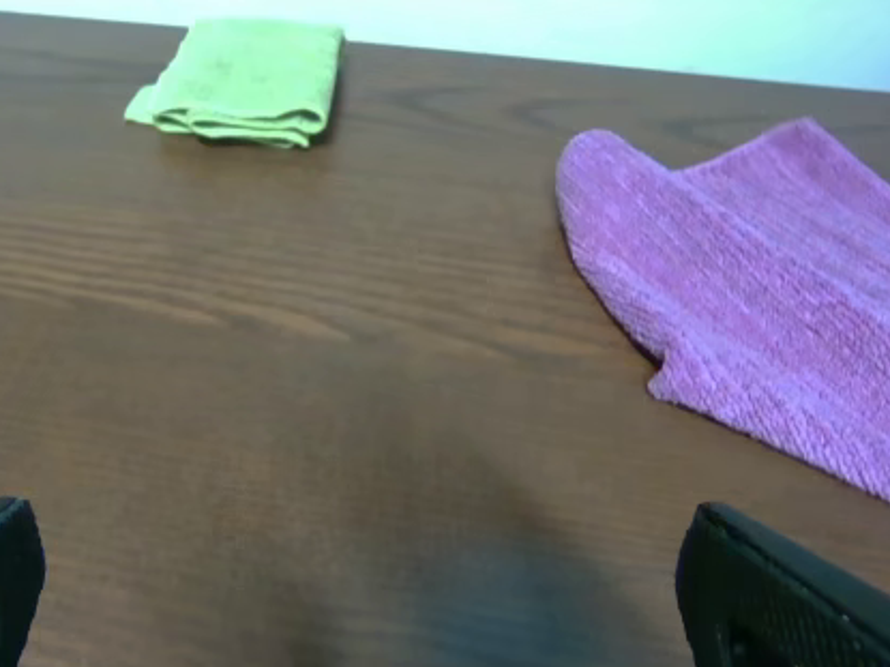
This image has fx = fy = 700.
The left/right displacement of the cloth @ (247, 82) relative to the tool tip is 0.07 meters to the left.
